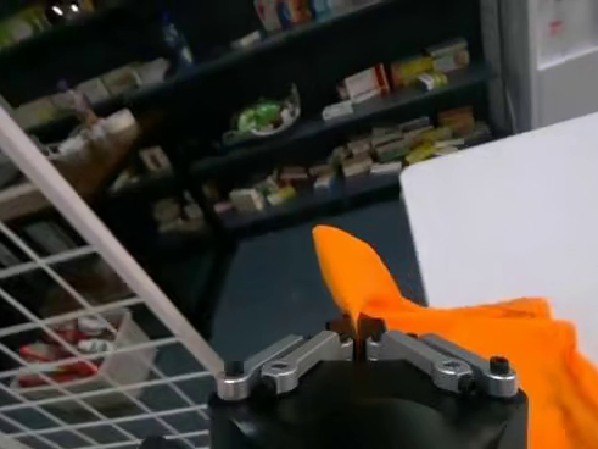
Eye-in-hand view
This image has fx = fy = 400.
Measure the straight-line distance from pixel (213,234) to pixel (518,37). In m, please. 1.555 metres
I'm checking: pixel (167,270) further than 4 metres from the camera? nope
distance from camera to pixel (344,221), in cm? 195.6 centimetres
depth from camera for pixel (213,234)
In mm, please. 2018 millimetres
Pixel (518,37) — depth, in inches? 55.0 inches
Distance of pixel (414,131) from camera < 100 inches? yep
